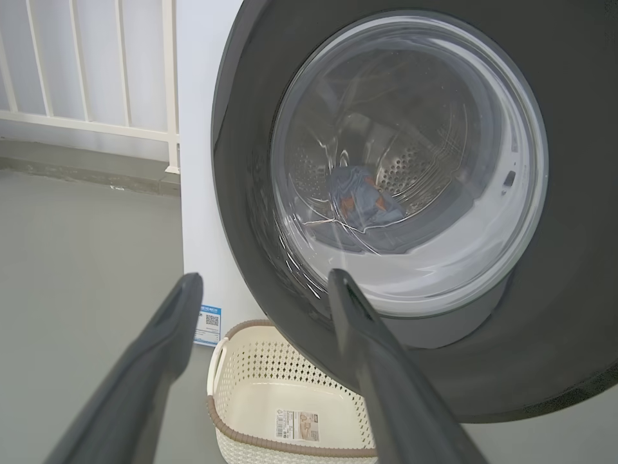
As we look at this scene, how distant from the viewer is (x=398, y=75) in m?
0.407

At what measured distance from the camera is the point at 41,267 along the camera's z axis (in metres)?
0.758

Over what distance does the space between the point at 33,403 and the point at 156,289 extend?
0.331m

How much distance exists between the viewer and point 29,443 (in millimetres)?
426

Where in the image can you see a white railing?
[40,64]

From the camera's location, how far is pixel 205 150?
435 mm

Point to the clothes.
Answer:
(362, 205)

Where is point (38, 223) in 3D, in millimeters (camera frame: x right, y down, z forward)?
(-887, -25, 924)

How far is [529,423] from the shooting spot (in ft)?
2.045

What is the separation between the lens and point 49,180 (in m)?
1.209

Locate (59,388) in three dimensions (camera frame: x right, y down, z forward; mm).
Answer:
(-441, 281, 504)

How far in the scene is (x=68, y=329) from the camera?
0.615m

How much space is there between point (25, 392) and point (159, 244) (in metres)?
0.517

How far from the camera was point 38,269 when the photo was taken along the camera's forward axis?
74.8 cm

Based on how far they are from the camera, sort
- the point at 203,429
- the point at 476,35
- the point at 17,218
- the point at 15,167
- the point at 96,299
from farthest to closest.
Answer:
the point at 15,167
the point at 17,218
the point at 96,299
the point at 203,429
the point at 476,35

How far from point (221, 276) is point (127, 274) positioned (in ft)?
1.393

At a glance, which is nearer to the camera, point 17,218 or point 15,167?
point 17,218

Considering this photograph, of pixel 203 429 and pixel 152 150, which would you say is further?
pixel 152 150

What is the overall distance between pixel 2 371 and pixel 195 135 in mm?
574
